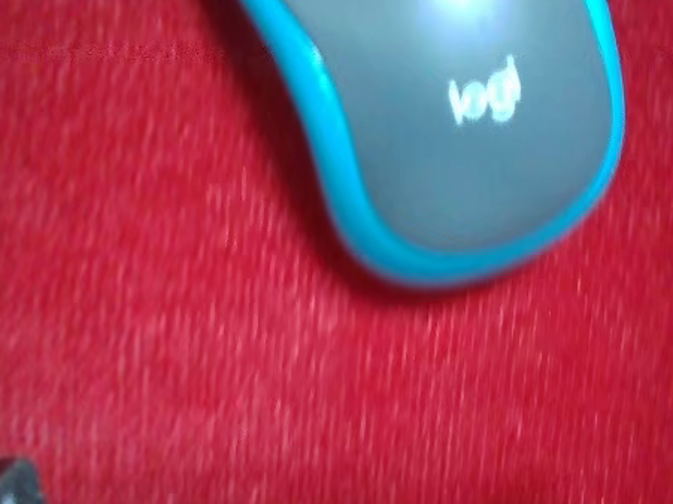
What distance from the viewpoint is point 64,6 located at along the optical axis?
0.163m

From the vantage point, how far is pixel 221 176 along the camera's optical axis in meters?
0.171

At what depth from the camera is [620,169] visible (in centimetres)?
18.2

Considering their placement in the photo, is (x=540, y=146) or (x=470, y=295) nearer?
(x=540, y=146)

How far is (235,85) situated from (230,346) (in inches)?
1.96

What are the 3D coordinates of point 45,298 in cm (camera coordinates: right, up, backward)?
(-5.4, -0.9, -17.0)

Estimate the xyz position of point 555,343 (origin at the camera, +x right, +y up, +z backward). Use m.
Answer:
(0.046, -0.019, -0.186)

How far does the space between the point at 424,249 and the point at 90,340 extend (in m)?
0.068

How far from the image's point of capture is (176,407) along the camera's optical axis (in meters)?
0.176

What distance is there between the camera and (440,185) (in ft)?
0.467

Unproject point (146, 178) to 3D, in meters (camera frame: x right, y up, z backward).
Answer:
(-0.035, 0.014, -0.169)

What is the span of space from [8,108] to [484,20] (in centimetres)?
8.6

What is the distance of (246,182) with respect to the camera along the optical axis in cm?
17.2

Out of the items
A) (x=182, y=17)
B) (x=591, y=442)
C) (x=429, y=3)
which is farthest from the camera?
(x=591, y=442)

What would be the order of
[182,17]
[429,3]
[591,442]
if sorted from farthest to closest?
[591,442] → [182,17] → [429,3]

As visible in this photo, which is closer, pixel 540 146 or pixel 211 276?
pixel 540 146

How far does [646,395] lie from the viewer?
190 mm

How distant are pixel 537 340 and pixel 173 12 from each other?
0.314 feet

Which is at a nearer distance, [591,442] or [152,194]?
[152,194]

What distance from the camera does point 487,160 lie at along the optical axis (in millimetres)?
141

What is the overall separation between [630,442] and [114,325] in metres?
0.110

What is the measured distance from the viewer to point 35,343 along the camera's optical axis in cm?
17.1

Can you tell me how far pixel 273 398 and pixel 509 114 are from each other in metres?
0.076
